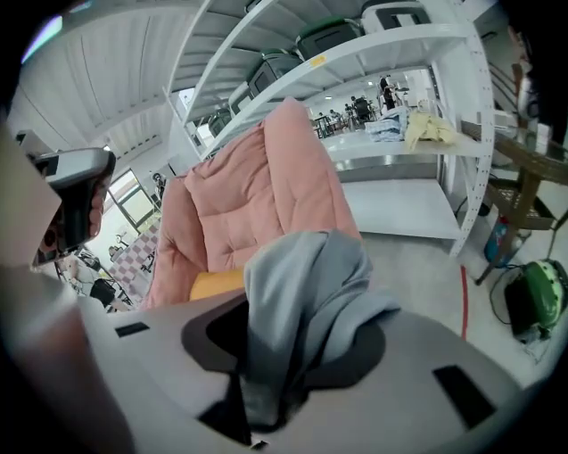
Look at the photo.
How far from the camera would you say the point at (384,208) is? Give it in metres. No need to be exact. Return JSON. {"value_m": 0.79}
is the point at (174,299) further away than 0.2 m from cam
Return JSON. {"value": true}
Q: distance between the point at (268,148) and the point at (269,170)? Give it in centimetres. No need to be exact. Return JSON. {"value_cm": 6}
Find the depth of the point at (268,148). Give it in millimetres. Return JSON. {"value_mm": 334}
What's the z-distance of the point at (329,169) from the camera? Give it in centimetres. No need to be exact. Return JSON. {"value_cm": 21}
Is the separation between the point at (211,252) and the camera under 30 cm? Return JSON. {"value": false}
